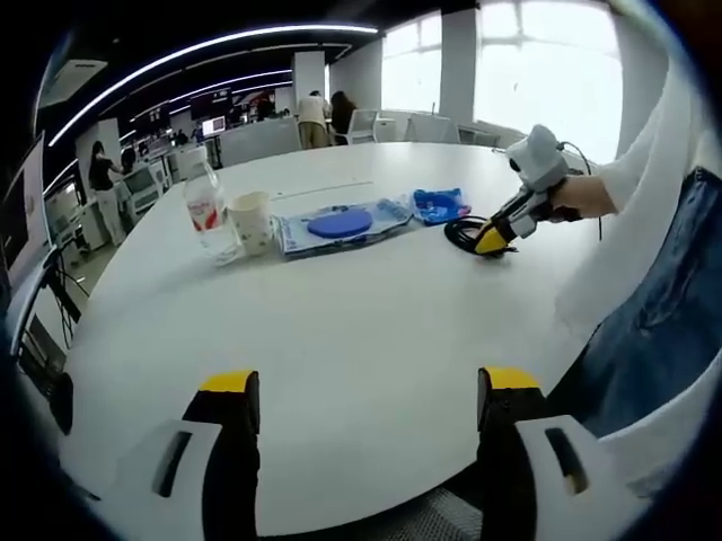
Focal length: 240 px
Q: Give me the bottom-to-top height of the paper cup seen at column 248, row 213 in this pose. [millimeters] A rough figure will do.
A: 81
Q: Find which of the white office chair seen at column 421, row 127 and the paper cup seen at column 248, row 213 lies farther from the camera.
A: white office chair
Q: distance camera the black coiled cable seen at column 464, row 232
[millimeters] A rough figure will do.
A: 373
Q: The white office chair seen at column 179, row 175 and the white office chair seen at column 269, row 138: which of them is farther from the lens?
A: white office chair seen at column 179, row 175
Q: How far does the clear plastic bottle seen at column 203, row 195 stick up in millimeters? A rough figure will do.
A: 142
